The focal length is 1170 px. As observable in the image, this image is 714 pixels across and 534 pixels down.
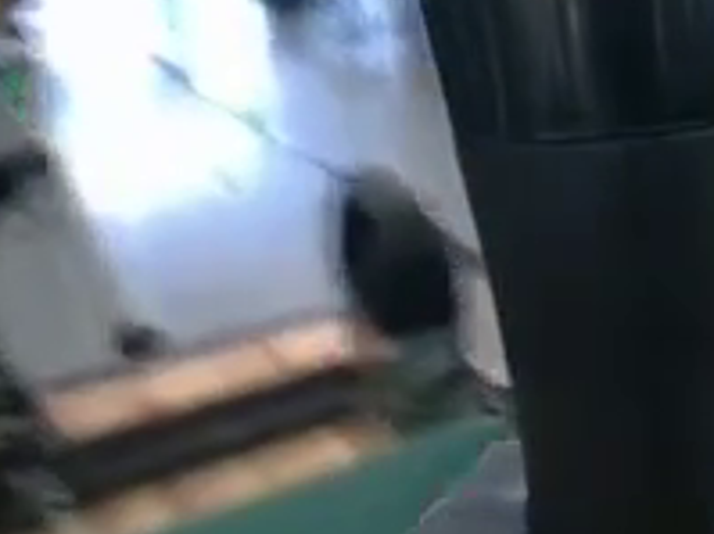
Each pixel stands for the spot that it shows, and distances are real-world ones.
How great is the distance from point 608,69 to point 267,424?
2.808 feet

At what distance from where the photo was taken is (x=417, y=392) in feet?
2.167

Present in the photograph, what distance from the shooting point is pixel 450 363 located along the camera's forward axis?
65.2 cm

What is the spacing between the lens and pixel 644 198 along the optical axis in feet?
0.229

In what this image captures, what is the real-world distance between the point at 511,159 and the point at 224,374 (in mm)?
935

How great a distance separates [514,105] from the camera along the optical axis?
70 mm

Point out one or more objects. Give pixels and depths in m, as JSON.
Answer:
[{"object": "ladle handle", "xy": [590, 66], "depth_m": 0.068}]

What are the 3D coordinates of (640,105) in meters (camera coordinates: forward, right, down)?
(0.068, 0.017, -0.010)

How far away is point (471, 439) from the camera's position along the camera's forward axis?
0.626 metres

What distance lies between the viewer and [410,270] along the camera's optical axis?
0.624 metres

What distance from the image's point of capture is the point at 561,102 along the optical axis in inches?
2.71

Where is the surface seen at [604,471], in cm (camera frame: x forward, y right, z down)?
(7.6, 1.7, 1.4)

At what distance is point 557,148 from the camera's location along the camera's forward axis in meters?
0.070

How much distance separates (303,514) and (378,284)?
0.128 m

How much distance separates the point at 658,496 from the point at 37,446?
81.8 cm
